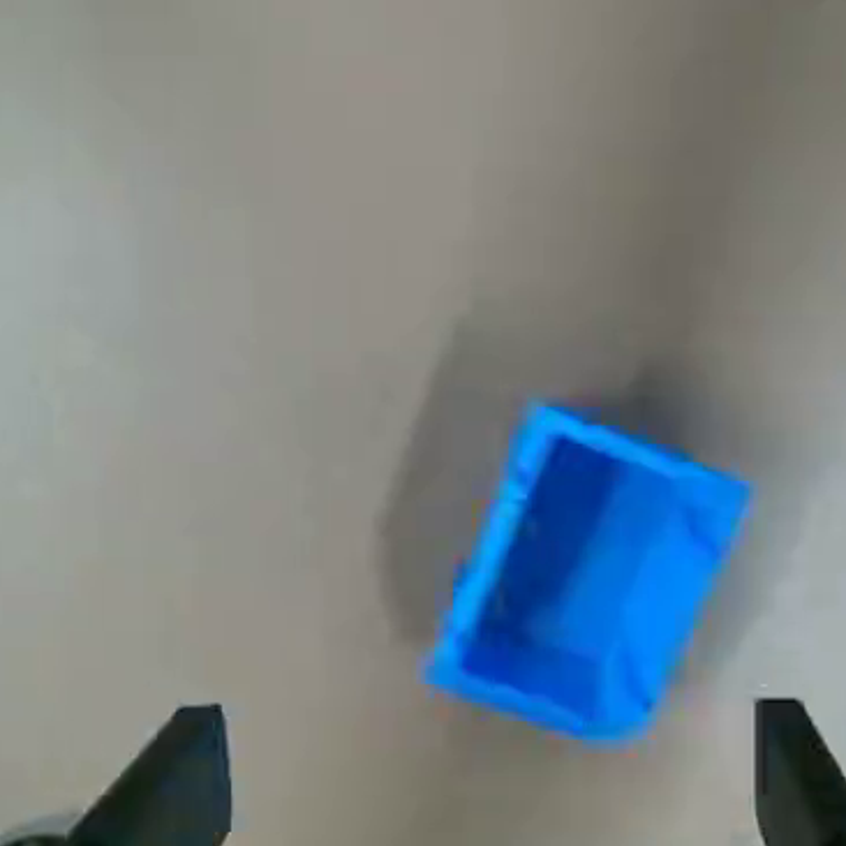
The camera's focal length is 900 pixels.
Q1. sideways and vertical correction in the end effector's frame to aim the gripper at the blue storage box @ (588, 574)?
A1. Right by 30 millimeters and down by 93 millimeters

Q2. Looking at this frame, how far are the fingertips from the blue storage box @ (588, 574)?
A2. Around 371 millimeters

